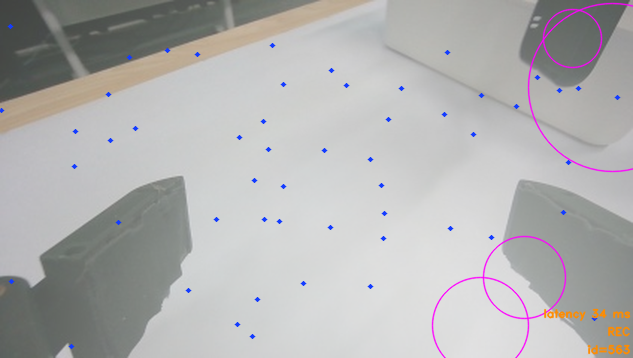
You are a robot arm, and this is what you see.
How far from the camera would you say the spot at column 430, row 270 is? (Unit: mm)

204 mm

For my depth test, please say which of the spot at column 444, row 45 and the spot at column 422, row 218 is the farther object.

the spot at column 444, row 45

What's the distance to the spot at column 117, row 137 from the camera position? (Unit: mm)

283 mm

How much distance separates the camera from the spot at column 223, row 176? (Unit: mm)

254 mm

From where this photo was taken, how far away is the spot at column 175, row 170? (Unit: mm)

258 mm

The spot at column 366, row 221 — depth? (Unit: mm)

228 mm

